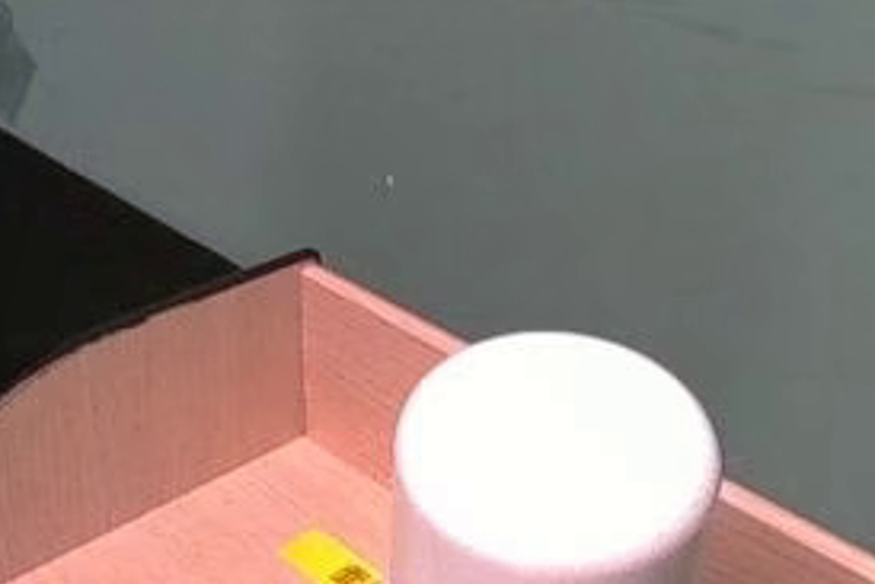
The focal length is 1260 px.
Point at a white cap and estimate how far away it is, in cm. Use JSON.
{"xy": [554, 461], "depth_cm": 12.5}
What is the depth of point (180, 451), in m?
0.324
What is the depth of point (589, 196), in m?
0.455
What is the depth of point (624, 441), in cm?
12.6
